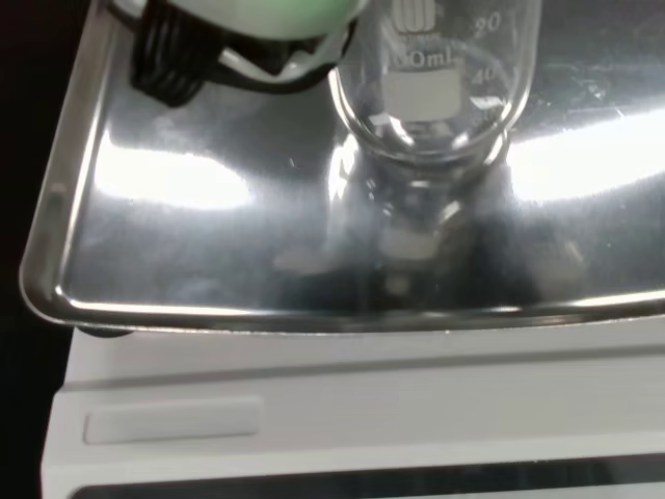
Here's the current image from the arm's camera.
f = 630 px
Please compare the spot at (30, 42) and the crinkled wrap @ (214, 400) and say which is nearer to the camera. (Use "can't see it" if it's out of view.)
can't see it

At which pixel can you see the balance, and how far away, in meters? (Use "can't see it" if it's out of view.)
(311, 415), 0.143 m

